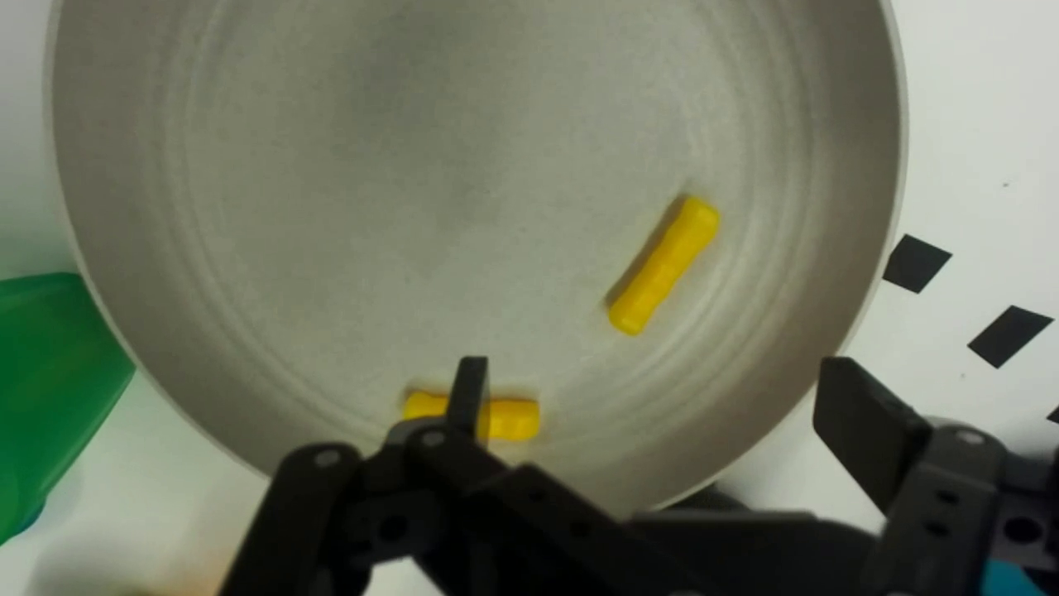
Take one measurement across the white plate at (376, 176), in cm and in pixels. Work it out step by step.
Physical span ≈ 24.8 cm
Edge pixels: (80, 256), (879, 256)
Span in pixels = 879 − 80 = 799 px
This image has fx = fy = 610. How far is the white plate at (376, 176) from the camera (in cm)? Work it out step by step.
Depth = focal length × physical span ÷ span in pixels = 610 × 24.8 ÷ 799 = 18.9 cm
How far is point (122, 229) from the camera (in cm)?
19.6
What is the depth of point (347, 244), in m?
0.21
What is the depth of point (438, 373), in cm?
23.5
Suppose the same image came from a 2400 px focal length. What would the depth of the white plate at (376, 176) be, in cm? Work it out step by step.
Depth = focal length × physical span ÷ span in pixels = 2400 × 24.8 ÷ 799 = 74.5 cm
